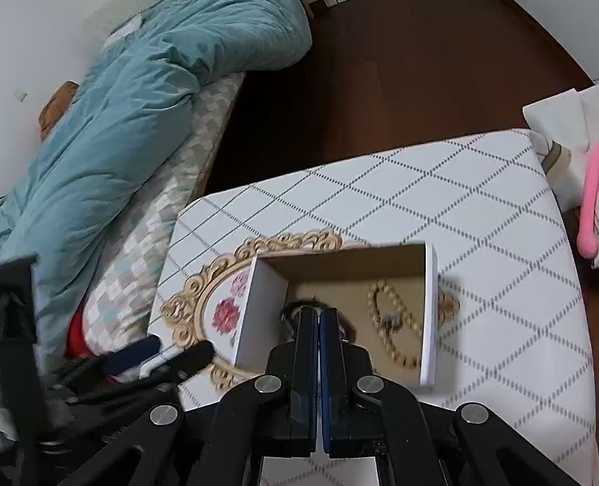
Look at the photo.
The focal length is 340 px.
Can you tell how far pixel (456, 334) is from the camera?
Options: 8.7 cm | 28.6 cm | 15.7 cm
28.6 cm
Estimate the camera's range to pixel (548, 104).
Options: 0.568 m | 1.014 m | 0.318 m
0.568 m
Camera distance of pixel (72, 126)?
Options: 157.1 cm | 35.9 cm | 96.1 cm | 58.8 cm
96.1 cm
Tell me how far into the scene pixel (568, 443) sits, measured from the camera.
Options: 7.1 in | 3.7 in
7.1 in
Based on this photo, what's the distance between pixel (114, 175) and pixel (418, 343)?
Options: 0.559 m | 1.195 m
0.559 m
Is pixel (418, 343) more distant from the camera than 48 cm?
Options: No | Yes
No
